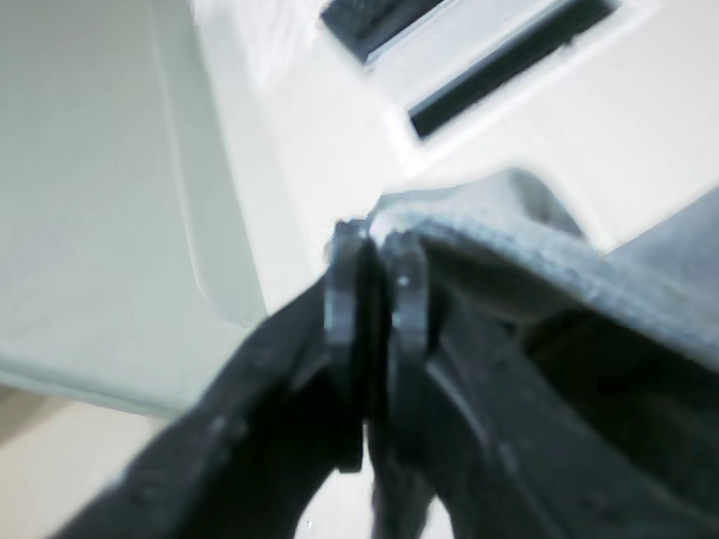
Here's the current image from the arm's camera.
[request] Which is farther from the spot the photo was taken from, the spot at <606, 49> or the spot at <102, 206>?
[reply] The spot at <606, 49>
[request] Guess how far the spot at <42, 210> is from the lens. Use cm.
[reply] About 35 cm
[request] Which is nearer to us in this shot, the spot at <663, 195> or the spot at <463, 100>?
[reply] The spot at <663, 195>
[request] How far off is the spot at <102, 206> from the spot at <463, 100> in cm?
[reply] About 32 cm
